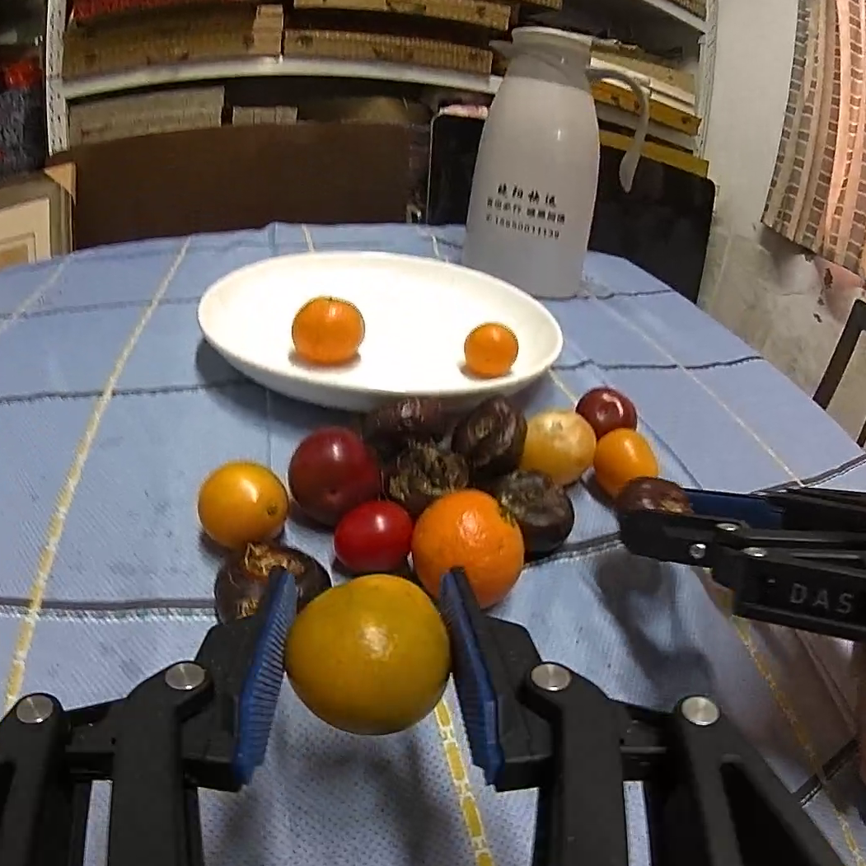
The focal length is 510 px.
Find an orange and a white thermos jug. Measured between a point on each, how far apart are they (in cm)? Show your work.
Orange: at (466, 530), depth ≈ 17.5 cm
White thermos jug: at (535, 172), depth ≈ 42.1 cm
Offset in the image plane ≈ 33.1 cm
Depth offset = 42.1 − 17.5 = 24.6 cm
Total distance = √(offset in the image plane² + depth offset²) = √(33.1² + 24.6²) = 41.2 cm
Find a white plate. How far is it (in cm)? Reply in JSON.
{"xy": [421, 306], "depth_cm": 41.9}
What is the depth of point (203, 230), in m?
1.080
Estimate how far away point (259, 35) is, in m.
0.849
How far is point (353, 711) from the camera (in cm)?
8.9
